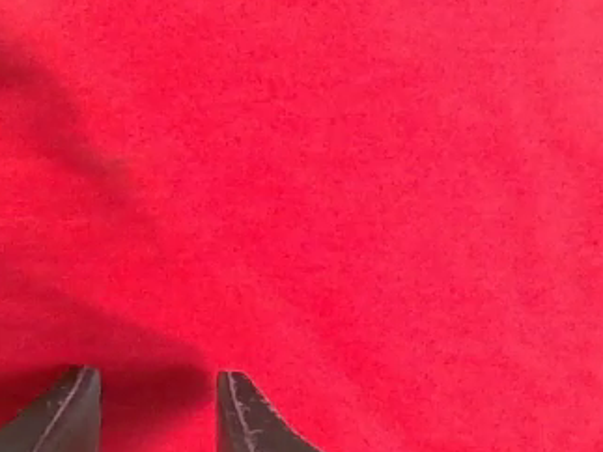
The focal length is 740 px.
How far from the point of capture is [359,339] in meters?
0.193

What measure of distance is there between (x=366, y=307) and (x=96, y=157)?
0.279 feet

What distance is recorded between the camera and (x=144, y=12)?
0.142 m

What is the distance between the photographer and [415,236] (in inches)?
7.83

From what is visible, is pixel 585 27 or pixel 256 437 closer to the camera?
pixel 256 437

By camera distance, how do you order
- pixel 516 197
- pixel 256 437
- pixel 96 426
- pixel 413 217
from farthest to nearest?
pixel 516 197, pixel 413 217, pixel 96 426, pixel 256 437

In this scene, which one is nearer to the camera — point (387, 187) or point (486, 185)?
point (387, 187)

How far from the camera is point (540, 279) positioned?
0.760 feet

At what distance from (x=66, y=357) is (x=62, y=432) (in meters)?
0.035

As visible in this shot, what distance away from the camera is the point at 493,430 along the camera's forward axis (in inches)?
9.08

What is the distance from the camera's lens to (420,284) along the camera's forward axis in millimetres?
204

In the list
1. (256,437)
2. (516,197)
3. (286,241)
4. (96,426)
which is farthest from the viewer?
(516,197)

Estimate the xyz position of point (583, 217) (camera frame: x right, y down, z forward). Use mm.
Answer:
(83, -2, 236)

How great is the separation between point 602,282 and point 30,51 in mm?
192

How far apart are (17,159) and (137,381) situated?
5.4cm

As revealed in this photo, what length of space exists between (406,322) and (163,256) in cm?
7.9

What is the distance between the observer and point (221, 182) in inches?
6.22

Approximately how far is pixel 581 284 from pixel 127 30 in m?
0.166

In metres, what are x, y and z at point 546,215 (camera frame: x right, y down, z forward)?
(0.070, -0.002, 0.227)

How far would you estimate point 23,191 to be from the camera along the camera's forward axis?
5.18 inches

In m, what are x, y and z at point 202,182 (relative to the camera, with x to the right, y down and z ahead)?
(-0.021, -0.009, 0.155)

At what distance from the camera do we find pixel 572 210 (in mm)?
232

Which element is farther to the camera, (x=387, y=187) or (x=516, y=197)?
(x=516, y=197)
